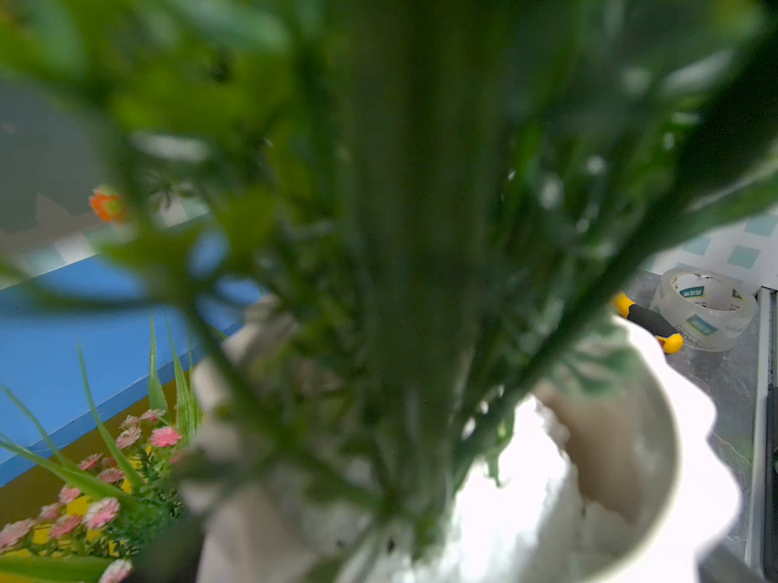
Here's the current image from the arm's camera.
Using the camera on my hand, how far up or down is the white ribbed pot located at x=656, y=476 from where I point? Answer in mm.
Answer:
up: 35 mm
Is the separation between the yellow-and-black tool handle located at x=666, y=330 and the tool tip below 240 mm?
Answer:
no
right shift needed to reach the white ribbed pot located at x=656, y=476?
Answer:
yes
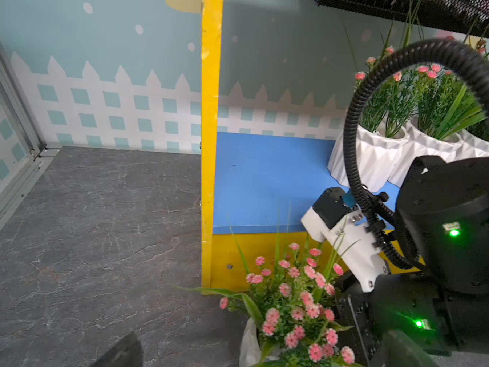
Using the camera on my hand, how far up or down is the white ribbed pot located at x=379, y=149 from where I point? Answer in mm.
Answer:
up: 13 mm
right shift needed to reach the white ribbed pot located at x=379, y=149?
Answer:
yes
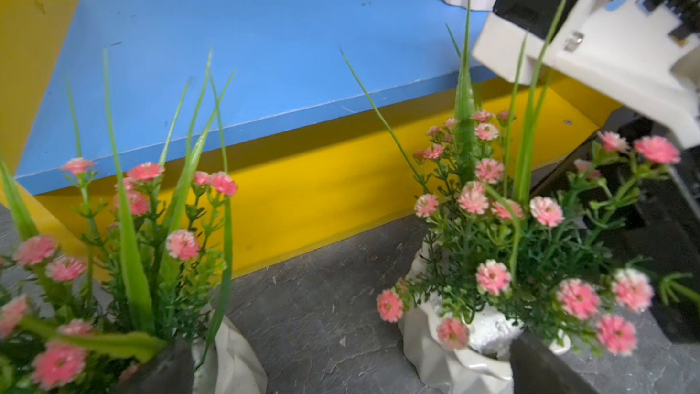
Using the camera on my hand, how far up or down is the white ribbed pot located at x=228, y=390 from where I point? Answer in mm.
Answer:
down: 62 mm
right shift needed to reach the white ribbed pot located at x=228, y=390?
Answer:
no
